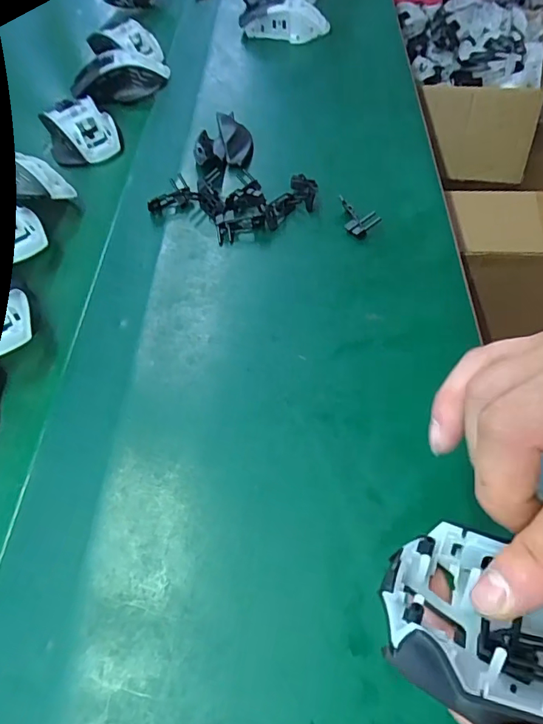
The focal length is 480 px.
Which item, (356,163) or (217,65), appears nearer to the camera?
(356,163)

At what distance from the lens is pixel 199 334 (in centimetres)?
36.0

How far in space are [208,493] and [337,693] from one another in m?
0.122

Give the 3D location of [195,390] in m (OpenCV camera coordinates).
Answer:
(-0.052, 0.020, 0.334)

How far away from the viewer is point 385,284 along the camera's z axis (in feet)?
1.247

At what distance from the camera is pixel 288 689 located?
23.5 cm

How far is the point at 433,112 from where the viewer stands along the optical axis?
115.5 centimetres

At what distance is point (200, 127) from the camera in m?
0.498

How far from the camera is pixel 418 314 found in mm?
357

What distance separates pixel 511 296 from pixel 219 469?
456 millimetres

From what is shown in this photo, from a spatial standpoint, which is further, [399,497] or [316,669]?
[399,497]

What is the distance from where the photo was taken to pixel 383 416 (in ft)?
1.031

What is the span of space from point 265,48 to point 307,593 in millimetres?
614

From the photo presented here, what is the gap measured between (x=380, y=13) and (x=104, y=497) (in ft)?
1.996

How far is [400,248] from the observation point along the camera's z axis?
1.328 ft

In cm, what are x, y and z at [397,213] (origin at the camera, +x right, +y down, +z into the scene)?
(11.1, -13.1, 42.7)

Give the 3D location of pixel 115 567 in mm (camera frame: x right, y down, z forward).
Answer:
(-87, 115, 269)

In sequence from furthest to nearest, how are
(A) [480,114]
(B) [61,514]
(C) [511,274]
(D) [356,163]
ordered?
1. (A) [480,114]
2. (C) [511,274]
3. (D) [356,163]
4. (B) [61,514]

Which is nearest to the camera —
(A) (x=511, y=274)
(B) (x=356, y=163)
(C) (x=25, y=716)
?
(C) (x=25, y=716)

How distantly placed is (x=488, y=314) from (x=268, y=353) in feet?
1.255

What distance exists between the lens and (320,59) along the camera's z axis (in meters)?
0.578

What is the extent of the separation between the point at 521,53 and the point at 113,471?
1.238 meters

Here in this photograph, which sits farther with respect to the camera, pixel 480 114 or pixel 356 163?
pixel 480 114
